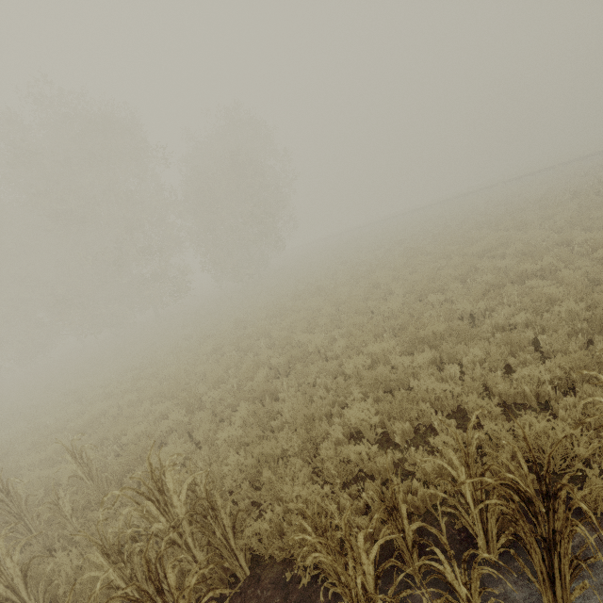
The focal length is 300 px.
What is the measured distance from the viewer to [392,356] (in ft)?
21.7

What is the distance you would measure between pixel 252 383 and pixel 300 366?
153cm

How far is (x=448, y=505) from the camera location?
383 cm

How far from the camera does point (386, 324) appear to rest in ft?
29.0

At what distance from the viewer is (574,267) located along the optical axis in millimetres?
8344

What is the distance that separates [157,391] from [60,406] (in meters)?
5.10

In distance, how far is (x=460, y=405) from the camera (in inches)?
211

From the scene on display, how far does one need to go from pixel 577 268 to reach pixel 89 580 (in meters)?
12.2

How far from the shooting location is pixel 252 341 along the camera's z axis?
1156 cm

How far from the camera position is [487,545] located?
10.3 ft

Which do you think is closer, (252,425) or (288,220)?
(252,425)

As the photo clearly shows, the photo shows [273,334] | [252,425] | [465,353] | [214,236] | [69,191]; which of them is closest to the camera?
[465,353]

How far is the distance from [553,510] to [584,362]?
11.2 feet

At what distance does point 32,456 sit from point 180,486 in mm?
6998

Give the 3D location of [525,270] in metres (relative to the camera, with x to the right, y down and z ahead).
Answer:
(6.54, -0.90, 8.81)

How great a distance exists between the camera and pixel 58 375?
64.1 ft

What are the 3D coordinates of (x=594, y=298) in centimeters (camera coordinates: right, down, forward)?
(600, -7, 617)

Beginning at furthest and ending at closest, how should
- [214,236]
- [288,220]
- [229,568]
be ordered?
[288,220], [214,236], [229,568]

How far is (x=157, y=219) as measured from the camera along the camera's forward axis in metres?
24.1

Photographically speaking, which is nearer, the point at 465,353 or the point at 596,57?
the point at 465,353

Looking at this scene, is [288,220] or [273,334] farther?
[288,220]

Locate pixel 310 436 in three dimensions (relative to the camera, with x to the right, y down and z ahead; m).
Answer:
(0.17, 2.64, 5.89)

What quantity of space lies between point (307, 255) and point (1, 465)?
90.9 feet
